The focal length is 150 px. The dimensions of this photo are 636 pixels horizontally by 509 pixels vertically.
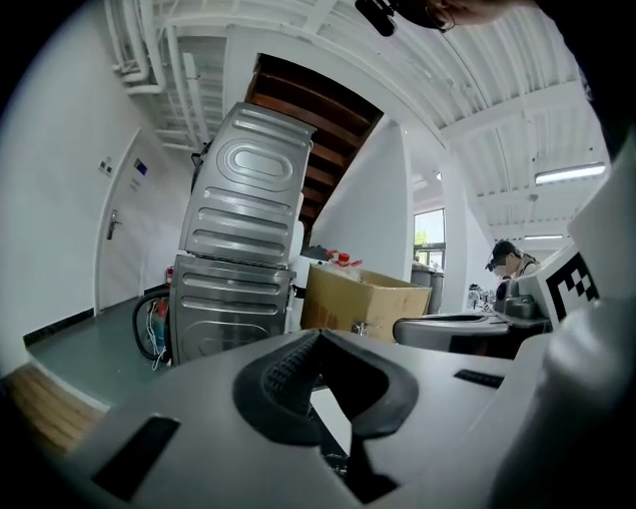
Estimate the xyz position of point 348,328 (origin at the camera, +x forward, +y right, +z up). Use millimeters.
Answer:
(578, 123, -303)

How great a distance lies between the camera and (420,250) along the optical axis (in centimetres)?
571.3

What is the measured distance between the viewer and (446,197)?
1.40 meters

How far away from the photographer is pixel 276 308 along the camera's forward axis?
64.7 cm

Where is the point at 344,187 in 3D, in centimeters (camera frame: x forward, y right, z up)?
(186.3, 33.9, 87.2)

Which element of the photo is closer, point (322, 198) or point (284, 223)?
point (284, 223)

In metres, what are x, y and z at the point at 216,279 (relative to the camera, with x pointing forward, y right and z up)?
(0.539, -0.406, -0.099)

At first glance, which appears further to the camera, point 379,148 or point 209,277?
point 379,148

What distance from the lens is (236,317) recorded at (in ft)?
1.86

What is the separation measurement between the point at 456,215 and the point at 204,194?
84.09 inches

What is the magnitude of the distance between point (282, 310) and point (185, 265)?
0.45 metres

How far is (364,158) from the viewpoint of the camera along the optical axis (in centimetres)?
155.3

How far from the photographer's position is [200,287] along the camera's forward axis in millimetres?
509

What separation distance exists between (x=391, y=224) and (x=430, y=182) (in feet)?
14.19

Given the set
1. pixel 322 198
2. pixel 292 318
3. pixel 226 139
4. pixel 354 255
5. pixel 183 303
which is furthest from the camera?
pixel 322 198

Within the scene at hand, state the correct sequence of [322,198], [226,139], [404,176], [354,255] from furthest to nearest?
[322,198] > [354,255] > [404,176] > [226,139]

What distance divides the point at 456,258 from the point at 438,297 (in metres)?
0.53

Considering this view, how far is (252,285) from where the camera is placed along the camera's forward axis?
0.60 metres

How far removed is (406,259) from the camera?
0.99m

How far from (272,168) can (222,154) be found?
23.8 cm

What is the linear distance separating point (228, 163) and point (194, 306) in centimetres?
61.6

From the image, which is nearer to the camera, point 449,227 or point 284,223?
point 284,223

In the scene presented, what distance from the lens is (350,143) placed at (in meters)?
1.39
